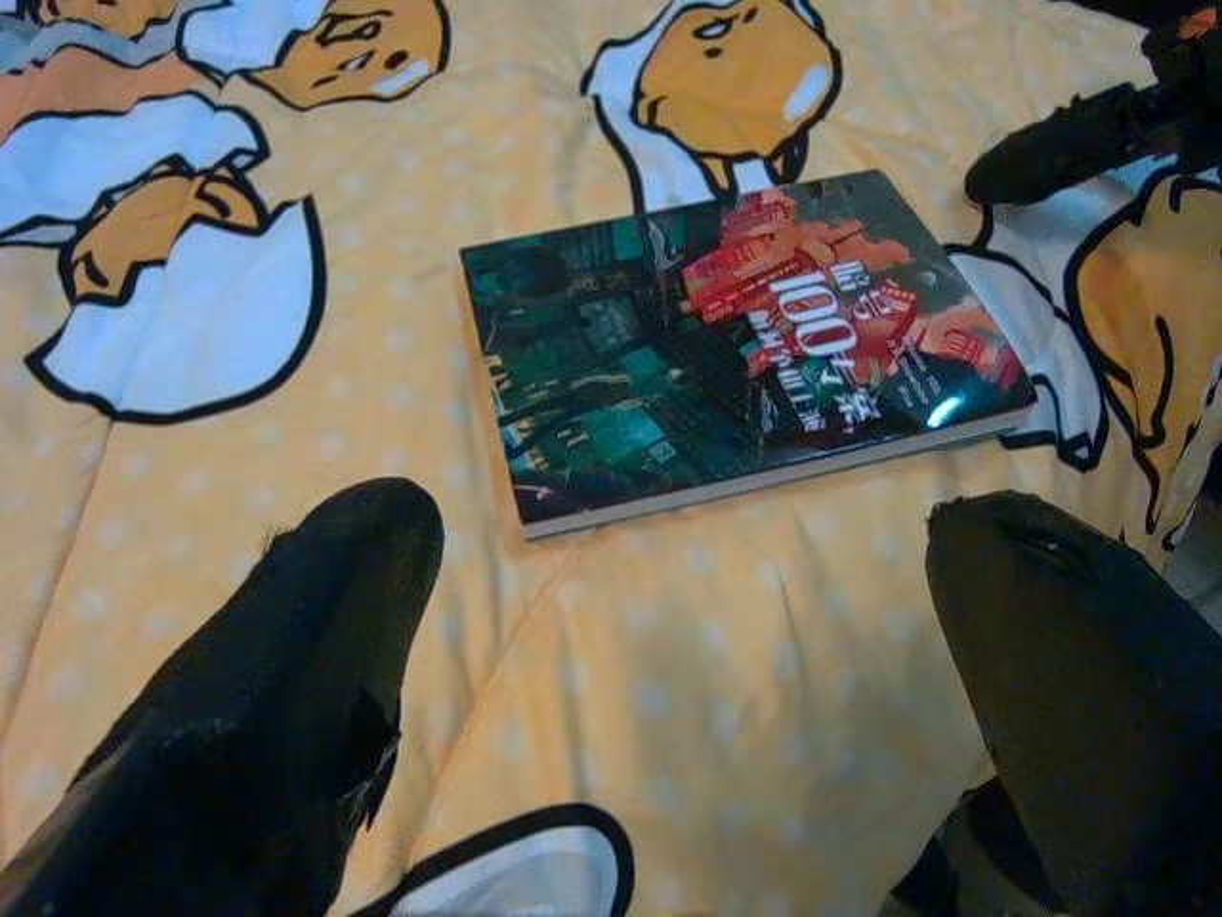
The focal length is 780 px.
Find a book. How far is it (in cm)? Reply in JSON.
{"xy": [701, 352], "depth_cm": 31.0}
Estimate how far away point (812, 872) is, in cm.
25.9
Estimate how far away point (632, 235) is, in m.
0.345
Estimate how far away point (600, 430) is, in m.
0.290
